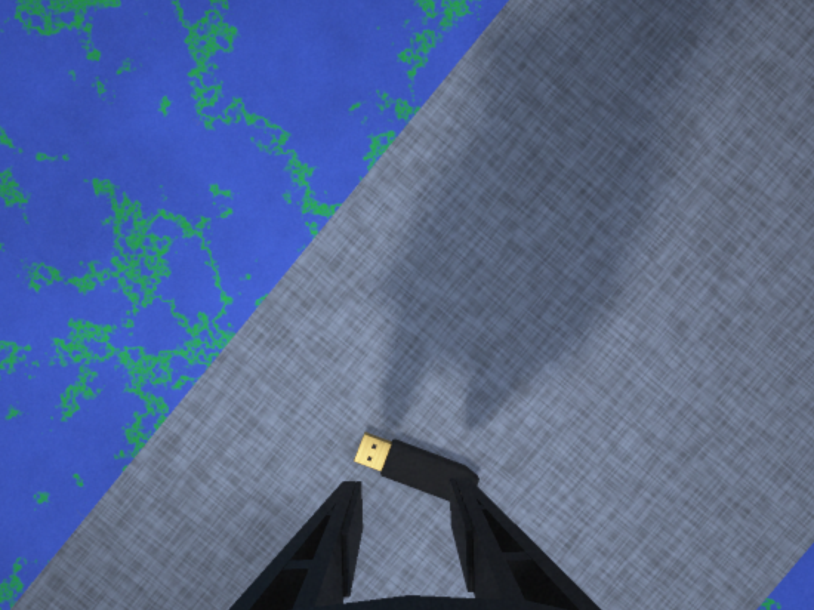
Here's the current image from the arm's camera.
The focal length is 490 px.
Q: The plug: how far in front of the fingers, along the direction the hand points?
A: Something like 4.3 centimeters.
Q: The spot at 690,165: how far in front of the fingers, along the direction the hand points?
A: Something like 4.8 centimeters.
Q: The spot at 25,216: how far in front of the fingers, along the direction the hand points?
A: Something like 5.0 centimeters.
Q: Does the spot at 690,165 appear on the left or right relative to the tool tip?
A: It's right for the spot at 690,165.
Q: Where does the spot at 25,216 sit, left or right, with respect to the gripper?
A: Hmm, left.
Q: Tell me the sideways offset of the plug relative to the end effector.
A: Around 0.3 centimeters to the right.
